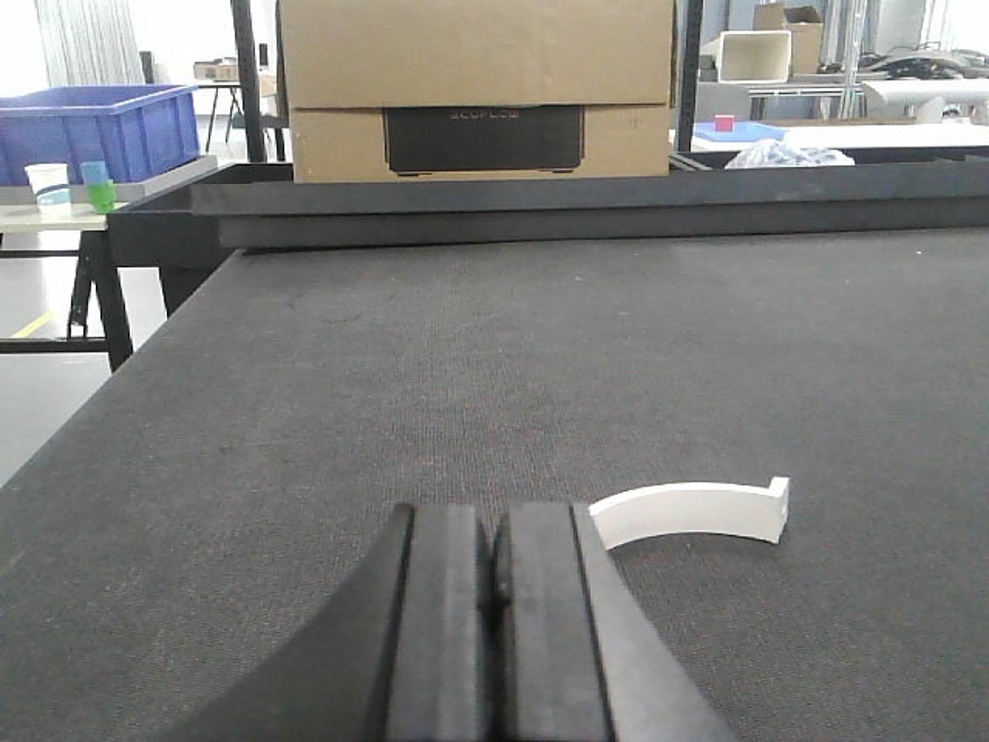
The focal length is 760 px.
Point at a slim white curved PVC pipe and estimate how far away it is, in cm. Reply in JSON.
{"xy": [744, 510], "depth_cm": 37.0}
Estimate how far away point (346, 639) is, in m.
0.079
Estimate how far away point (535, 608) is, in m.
0.083
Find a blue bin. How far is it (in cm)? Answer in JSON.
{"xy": [135, 127], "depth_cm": 143.0}
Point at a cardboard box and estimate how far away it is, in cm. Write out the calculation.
Position in the image: (427, 88)
Endpoints: (288, 91), (668, 91)
Apparent size = 668 − 288 = 380 px
Actual size ≈ 44.2 cm
Depth = focal length × actual size / apparent size = 760 × 44.2 / 380 = 88.4 cm
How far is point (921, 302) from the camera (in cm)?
69.7
